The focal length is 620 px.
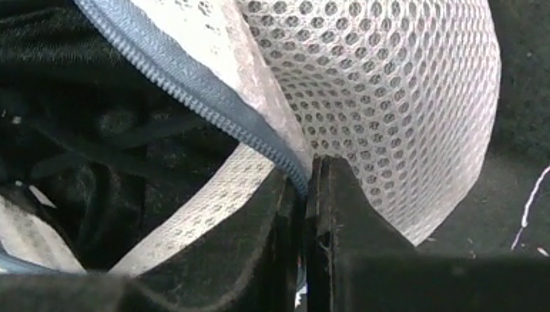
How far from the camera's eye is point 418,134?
6.10 inches

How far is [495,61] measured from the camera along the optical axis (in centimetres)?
17.4

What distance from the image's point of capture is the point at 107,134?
17.7 centimetres

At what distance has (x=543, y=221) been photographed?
0.684ft

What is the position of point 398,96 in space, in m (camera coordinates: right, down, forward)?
(0.029, -0.014, 0.143)

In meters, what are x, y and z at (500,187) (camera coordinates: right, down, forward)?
(0.079, 0.011, 0.211)

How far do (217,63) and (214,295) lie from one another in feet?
0.156

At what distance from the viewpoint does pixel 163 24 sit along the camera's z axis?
10.6 centimetres

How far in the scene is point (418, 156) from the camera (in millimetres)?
160

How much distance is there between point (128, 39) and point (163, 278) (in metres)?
0.043

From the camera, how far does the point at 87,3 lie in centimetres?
10.6

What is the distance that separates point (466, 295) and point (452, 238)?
0.659 ft

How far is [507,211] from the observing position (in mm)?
213

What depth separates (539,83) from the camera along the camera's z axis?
0.636 feet

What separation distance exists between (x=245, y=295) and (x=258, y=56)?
0.056 metres

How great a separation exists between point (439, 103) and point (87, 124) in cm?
9.4

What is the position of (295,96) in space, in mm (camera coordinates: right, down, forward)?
(5, -13, 132)
